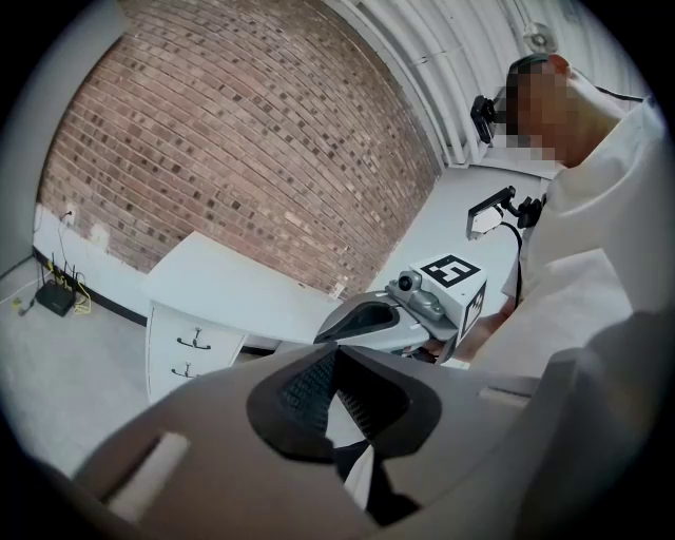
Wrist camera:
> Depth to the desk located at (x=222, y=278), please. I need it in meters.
0.527 meters from the camera.
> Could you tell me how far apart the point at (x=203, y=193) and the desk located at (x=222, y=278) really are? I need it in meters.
My estimate is 0.485 meters.
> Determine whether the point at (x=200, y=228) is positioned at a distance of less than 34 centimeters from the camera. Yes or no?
No
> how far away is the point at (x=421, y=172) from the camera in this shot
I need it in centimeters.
Roughly 128.4 centimeters.
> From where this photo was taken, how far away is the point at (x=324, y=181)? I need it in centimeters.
90.9 centimeters, roughly.
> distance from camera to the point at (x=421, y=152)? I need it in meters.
Somewhere near 1.183 meters.
